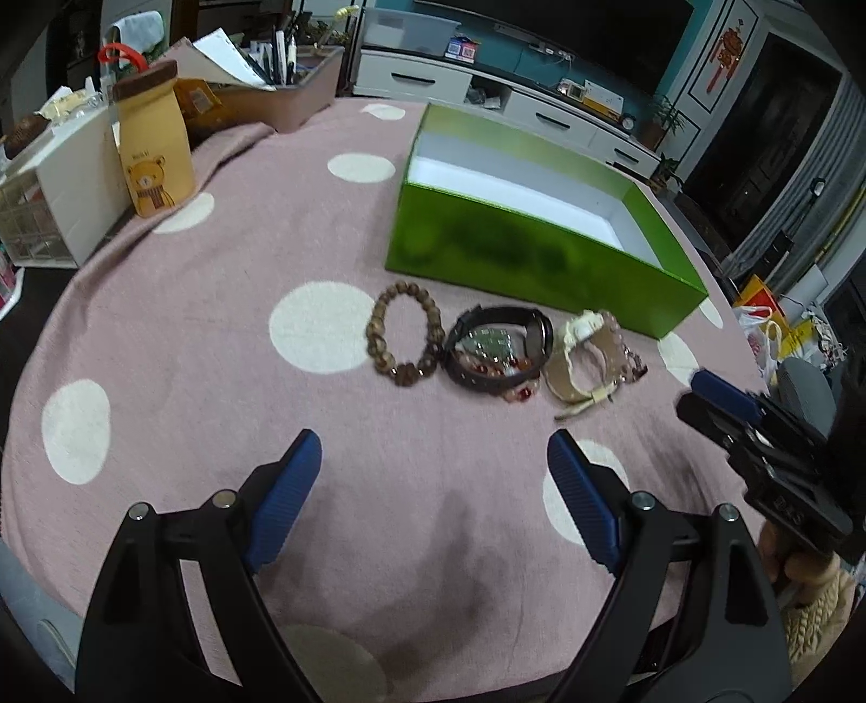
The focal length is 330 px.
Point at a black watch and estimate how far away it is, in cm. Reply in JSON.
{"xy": [533, 320], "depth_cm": 21.1}
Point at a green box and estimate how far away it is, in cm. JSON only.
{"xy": [500, 211], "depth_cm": 18.5}
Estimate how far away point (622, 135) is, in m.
1.563
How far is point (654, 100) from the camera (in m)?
1.469
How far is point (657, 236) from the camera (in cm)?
29.2
